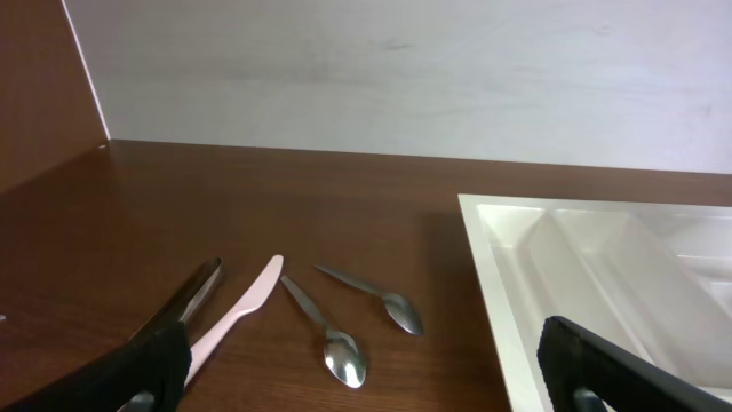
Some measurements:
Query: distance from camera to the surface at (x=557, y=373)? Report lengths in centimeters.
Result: 8.8 centimetres.
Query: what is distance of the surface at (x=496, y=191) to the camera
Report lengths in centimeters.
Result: 51.7 centimetres.
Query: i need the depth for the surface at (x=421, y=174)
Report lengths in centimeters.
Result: 56.0 centimetres.
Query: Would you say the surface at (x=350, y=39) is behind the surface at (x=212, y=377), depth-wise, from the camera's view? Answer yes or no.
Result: Yes.
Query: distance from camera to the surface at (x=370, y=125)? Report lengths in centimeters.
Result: 60.2 centimetres.
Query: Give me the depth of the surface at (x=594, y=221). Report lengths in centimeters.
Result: 38.6 centimetres.
